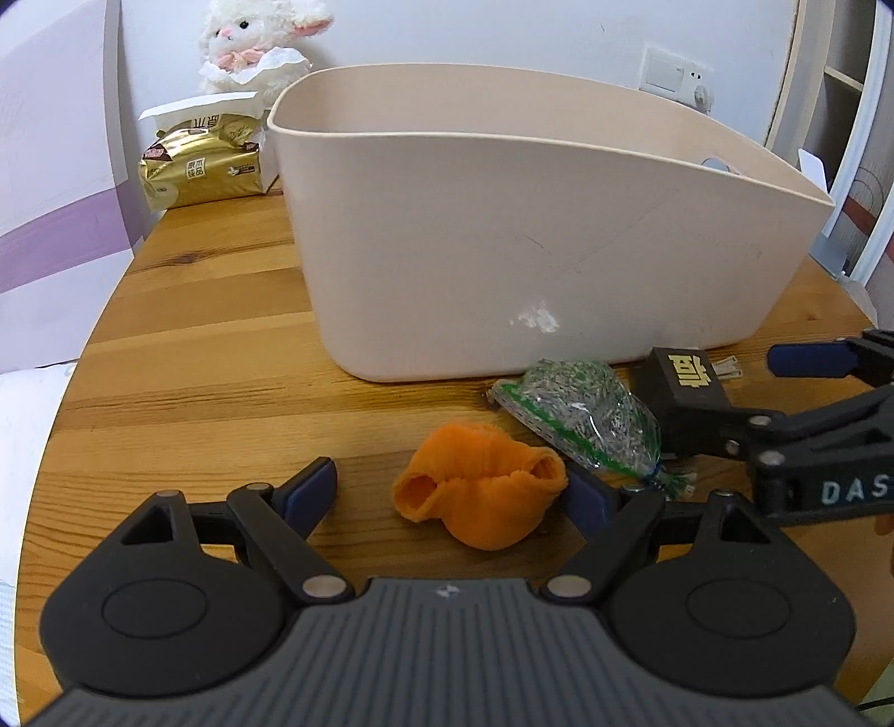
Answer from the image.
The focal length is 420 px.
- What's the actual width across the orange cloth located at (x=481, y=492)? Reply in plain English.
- Around 0.048 m across.
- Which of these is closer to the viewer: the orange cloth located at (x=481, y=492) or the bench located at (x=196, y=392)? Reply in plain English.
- The orange cloth is closest.
